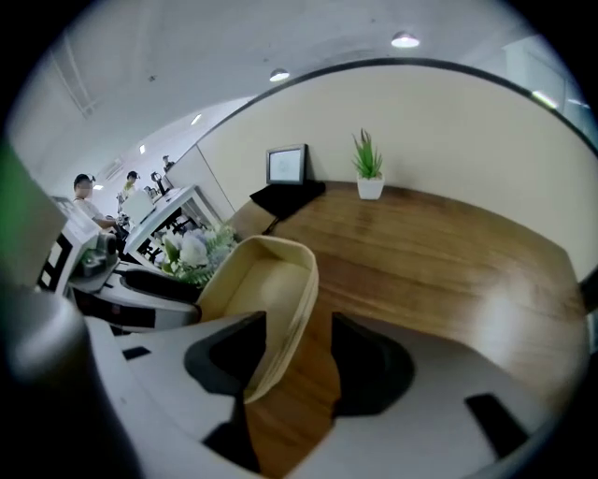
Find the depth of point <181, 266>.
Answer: Estimated at 6.2in.
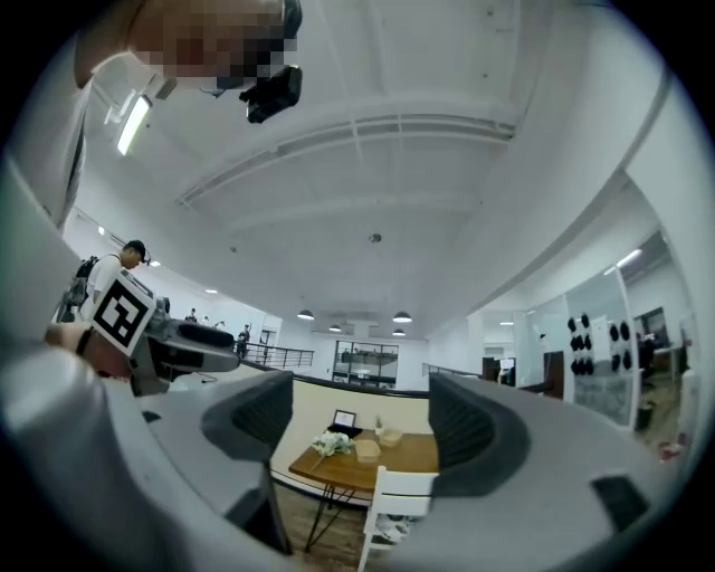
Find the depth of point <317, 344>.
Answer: Estimated at 286.0in.
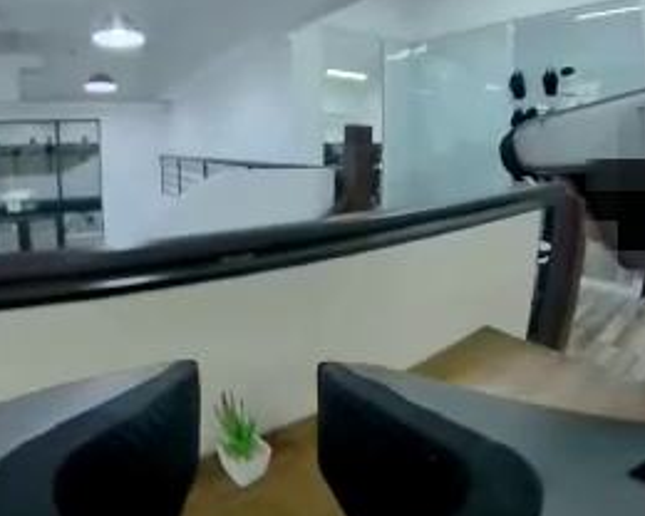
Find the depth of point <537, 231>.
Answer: Estimated at 38.9in.
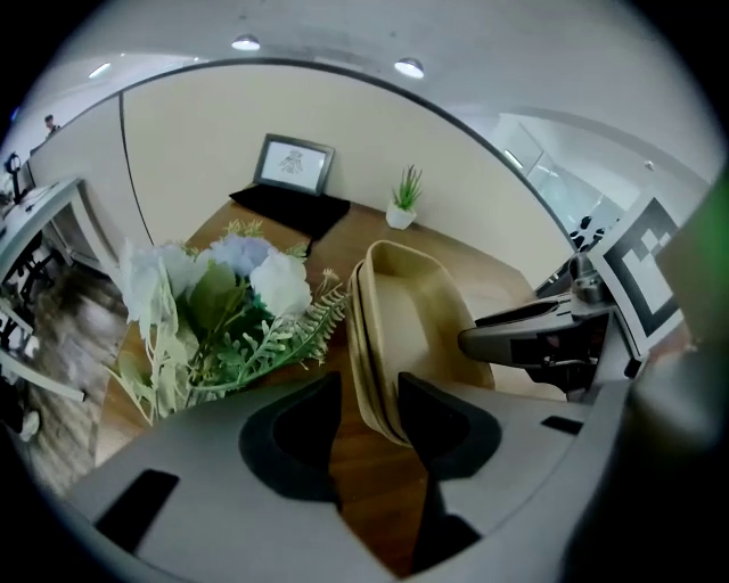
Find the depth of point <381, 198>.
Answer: Estimated at 15.2in.
